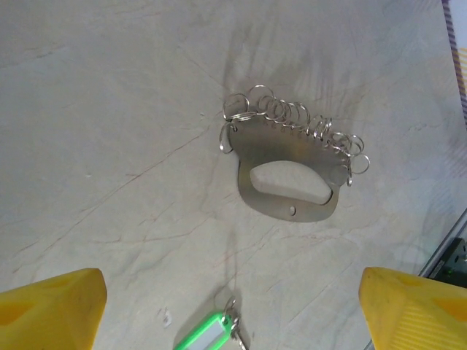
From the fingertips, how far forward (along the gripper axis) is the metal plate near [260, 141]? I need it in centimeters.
About 15.0 cm.
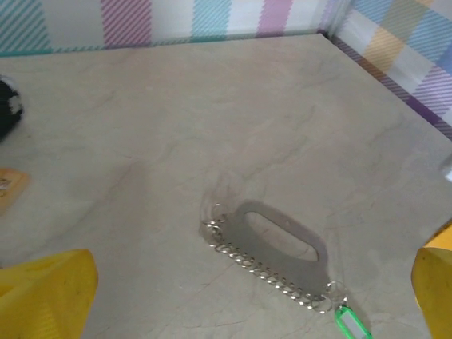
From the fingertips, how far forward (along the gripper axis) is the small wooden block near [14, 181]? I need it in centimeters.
About 21.7 cm.
